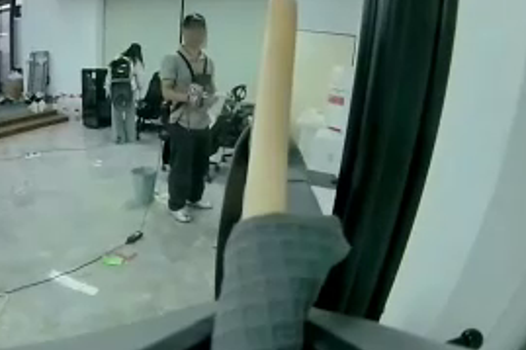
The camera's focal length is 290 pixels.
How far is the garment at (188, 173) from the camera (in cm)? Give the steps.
True span: about 58.9 cm
Edges: (188, 201), (190, 130)
Apparent span = sqrt((190 - 188)^2 + (201 - 130)^2) = 71 px
Depth = focal length * true span / apparent span = 290 * 58.9 / 71 = 240.6 cm
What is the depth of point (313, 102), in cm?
365.1
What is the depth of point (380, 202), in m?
0.140
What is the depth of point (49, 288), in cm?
138.9
